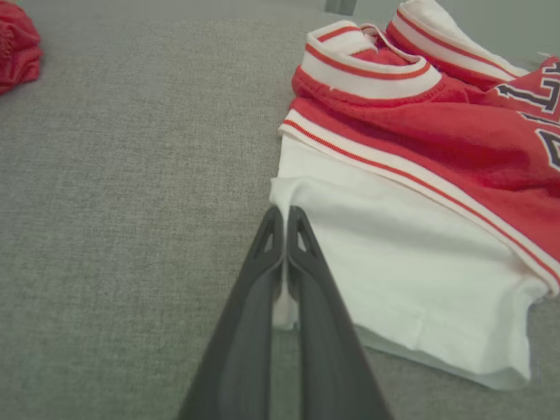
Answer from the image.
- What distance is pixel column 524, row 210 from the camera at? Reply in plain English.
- In camera coordinates, pixel column 524, row 210 has a depth of 15.1 cm.
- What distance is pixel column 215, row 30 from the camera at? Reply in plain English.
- In camera coordinates, pixel column 215, row 30 has a depth of 23.4 cm.
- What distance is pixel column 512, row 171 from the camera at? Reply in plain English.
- In camera coordinates, pixel column 512, row 171 has a depth of 15.8 cm.
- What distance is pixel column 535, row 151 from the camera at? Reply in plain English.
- In camera coordinates, pixel column 535, row 151 has a depth of 15.2 cm.
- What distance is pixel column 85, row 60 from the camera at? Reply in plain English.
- In camera coordinates, pixel column 85, row 60 has a depth of 18.0 cm.
